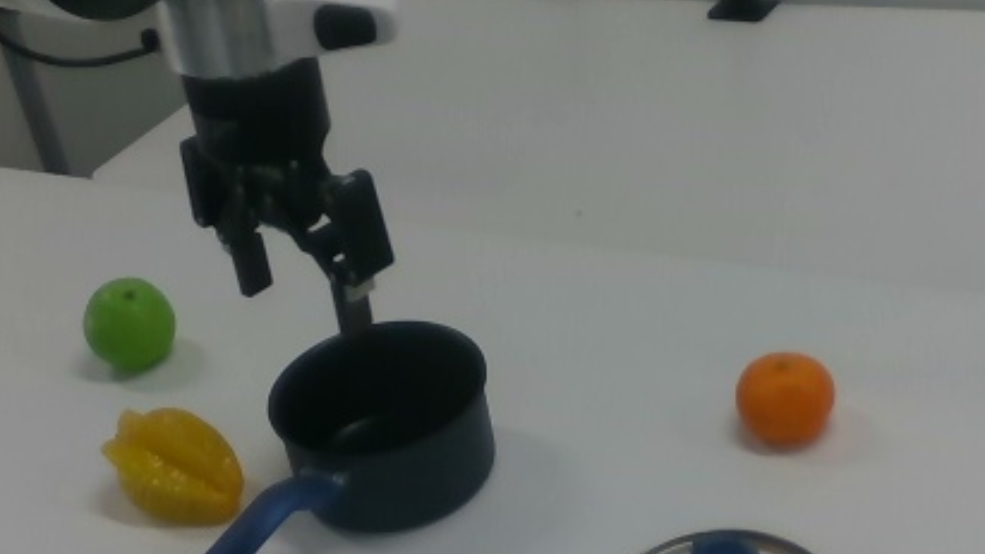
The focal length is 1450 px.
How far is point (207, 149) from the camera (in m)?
0.806
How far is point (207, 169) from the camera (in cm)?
87.0
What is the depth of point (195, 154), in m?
0.865
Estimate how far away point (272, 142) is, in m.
0.791
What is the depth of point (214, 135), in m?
0.794
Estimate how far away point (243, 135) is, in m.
0.787
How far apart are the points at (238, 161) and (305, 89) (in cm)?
5.4
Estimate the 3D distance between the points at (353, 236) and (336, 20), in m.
0.118
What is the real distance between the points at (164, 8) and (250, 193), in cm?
12.7
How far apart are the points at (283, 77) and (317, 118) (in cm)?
3.3
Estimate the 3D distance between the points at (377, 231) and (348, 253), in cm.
2.1
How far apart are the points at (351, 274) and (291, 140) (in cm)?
8.1
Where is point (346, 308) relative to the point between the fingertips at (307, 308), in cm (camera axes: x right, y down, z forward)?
2.9, 0.0, -4.5
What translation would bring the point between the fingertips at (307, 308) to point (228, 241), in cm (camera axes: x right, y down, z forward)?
-4.8, -4.1, -0.1
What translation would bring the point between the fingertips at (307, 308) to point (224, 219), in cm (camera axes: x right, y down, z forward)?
-4.7, -5.3, -1.8
